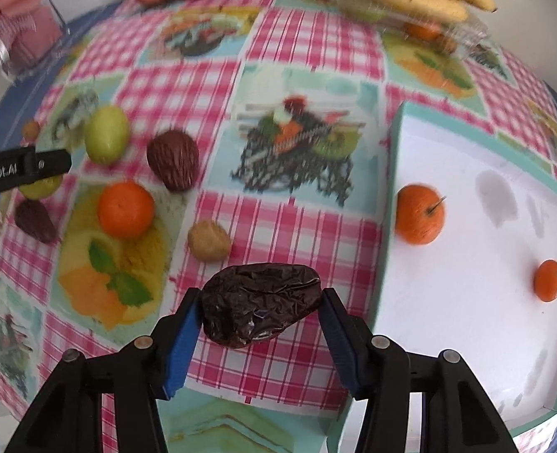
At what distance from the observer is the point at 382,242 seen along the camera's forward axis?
0.459 ft

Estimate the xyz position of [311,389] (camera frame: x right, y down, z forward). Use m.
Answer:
(0.022, 0.098, 0.131)

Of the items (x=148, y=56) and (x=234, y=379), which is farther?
(x=148, y=56)

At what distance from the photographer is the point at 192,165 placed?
0.496 ft

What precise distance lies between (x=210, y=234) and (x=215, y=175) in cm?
4.9

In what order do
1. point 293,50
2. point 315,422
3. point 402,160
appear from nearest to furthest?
1. point 315,422
2. point 402,160
3. point 293,50

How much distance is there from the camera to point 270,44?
19.1 cm

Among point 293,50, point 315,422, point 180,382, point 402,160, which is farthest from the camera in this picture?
point 293,50

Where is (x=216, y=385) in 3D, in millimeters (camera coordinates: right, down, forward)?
(-36, 98, 132)

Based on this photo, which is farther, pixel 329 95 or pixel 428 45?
pixel 428 45

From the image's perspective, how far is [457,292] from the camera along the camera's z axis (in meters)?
0.139

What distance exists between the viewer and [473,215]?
15.1 cm

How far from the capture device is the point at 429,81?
178mm

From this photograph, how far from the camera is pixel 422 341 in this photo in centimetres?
13.3

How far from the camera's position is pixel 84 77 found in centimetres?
20.1

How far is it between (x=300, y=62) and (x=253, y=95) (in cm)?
5.3

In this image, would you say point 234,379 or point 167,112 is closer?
point 234,379

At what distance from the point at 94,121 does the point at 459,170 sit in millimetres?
281

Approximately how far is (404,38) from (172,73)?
0.816 ft

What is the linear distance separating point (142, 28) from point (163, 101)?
160 millimetres

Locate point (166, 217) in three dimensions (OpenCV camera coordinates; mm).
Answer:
(-74, -6, 159)

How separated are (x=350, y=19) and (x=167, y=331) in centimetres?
32.6

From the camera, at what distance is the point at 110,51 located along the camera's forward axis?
206 millimetres
